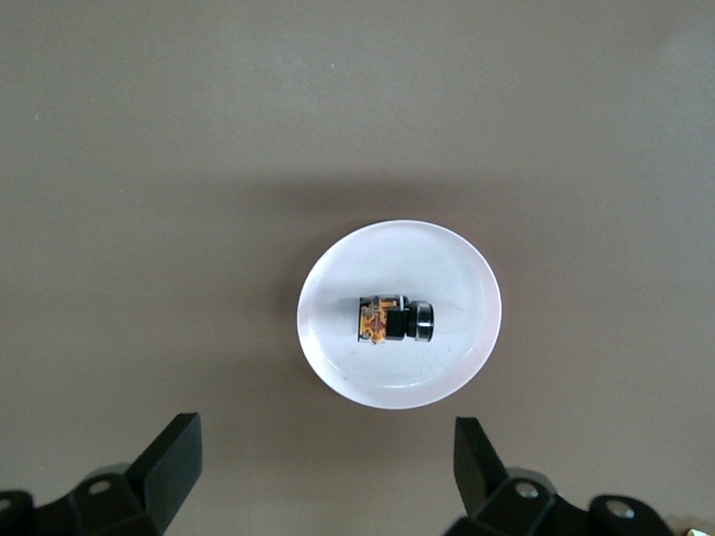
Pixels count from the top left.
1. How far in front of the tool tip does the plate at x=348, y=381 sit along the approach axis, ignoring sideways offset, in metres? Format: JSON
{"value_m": 0.246}
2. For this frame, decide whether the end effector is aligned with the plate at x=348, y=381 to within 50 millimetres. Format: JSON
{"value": false}
